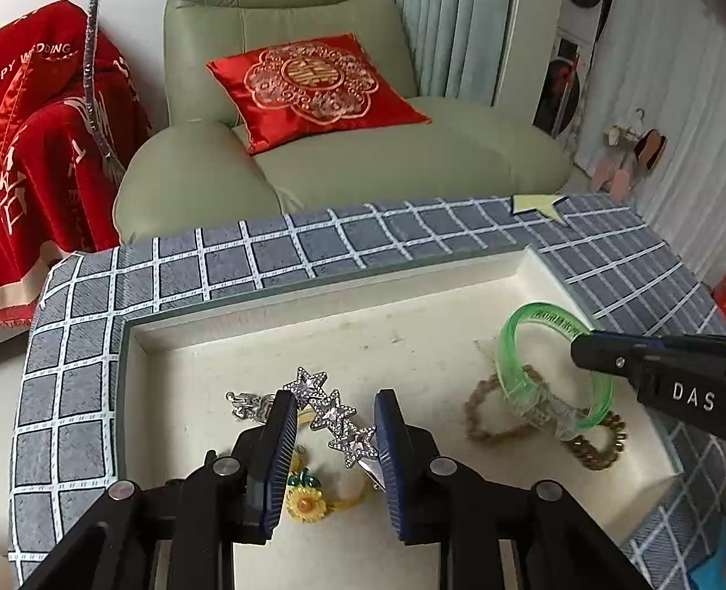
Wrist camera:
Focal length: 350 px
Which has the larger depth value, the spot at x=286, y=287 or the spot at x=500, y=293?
The more distant is the spot at x=500, y=293.
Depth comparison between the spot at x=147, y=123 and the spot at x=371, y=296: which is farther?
That's the spot at x=147, y=123.
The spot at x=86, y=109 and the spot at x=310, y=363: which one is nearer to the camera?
Going with the spot at x=310, y=363.
